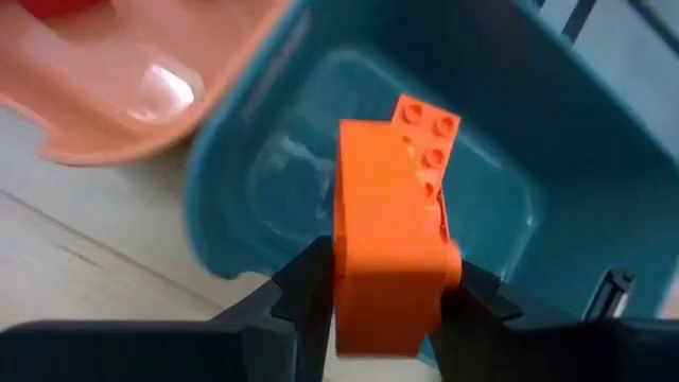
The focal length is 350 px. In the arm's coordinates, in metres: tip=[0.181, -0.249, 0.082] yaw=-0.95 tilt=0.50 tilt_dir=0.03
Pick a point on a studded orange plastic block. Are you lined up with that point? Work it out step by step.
Studded orange plastic block: pixel (392, 227)
Going straight down, the gripper lands at: (317, 233)
Gap right in the image: about -0.009 m, ignoring height (the point only appears right of the landing spot because of the viewpoint)
Gap up in the image: about 0.009 m
Image right, in the arm's axes = (cos(yaw), sin(yaw)) = (cos(-0.95), sin(-0.95)) = (0.582, -0.813)
Image up, in the arm's axes = (-sin(yaw), cos(yaw)) = (0.813, 0.582)
Move = gap right * image right + gap up * image up = -0.009 * (0.582, -0.813) + 0.009 * (0.813, 0.582) = (0.002, 0.013) m
New position = tip + move = (0.181, -0.249) + (0.002, 0.013) = (0.183, -0.236) m
Length of the move = sqrt(0.002^2 + 0.013^2) = 0.013 m
Lined up (within 0.02 m)? 0.013 < 0.02, so yes
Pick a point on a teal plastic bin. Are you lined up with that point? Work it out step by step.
Teal plastic bin: pixel (552, 159)
Going straight down, the gripper lands at: (317, 233)
Gap right in the image: about 0.149 m
Gap up in the image: about 0.046 m
Image right, in the arm's axes = (cos(yaw), sin(yaw)) = (cos(-0.95), sin(-0.95)) = (0.582, -0.813)
Image up, in the arm's axes = (-sin(yaw), cos(yaw)) = (0.813, 0.582)
Move = gap right * image right + gap up * image up = 0.149 * (0.582, -0.813) + 0.046 * (0.813, 0.582) = (0.124, -0.094) m
New position = tip + move = (0.181, -0.249) + (0.124, -0.094) = (0.305, -0.343) m
Length of the move = sqrt(0.124^2 + (-0.094)^2) = 0.156 m
Lined up (within 0.02 m)? 0.156 >= 0.02, so no
